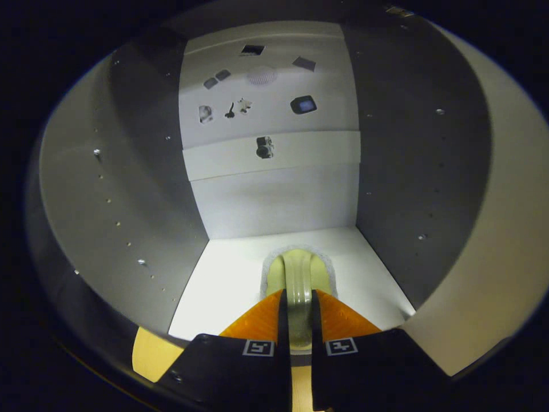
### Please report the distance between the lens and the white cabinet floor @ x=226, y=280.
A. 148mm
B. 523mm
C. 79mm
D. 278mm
D

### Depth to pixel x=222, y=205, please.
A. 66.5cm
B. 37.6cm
B

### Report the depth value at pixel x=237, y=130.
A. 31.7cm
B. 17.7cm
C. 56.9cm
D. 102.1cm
A

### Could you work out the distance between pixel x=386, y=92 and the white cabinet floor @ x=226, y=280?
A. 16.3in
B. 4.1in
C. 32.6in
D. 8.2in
A

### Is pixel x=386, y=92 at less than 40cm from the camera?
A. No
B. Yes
B

